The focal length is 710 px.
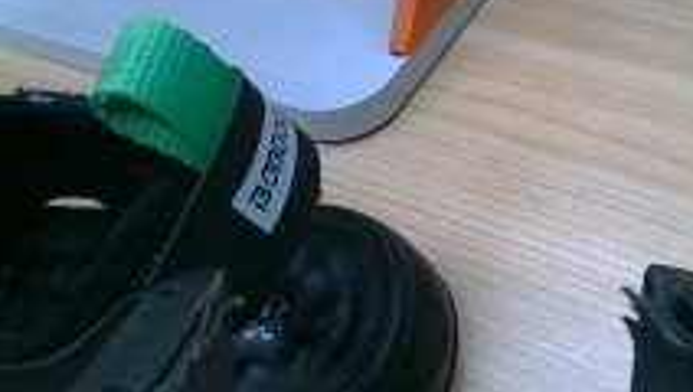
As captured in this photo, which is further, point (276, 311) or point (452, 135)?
point (452, 135)

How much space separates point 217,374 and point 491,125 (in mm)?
151

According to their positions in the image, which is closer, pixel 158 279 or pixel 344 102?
pixel 158 279

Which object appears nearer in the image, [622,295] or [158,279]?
[158,279]

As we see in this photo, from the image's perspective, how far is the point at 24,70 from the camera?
11.71 inches

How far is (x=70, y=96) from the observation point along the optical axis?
0.527 ft

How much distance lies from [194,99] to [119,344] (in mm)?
48

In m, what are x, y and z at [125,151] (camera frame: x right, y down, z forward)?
(-0.047, -0.009, 0.156)

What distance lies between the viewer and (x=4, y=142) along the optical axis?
0.16 meters

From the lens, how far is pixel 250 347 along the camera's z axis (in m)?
0.15

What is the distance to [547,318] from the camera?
0.561ft

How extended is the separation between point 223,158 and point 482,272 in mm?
94

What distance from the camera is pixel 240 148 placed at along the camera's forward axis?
0.12 m

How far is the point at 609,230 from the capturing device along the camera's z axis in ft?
0.60

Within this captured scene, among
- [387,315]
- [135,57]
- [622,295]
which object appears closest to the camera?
[135,57]

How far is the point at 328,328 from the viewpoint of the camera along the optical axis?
14.7 centimetres

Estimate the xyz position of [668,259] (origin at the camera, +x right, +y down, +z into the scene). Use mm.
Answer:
(80, 16, 173)

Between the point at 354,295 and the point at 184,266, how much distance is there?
50mm

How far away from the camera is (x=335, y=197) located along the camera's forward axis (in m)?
0.21

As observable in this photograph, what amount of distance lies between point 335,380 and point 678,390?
0.07 meters

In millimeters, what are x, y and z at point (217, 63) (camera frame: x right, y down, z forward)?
(-20, -21, 117)

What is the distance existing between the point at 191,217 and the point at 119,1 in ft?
0.70

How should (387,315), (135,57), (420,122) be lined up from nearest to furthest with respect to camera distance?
(135,57) → (387,315) → (420,122)
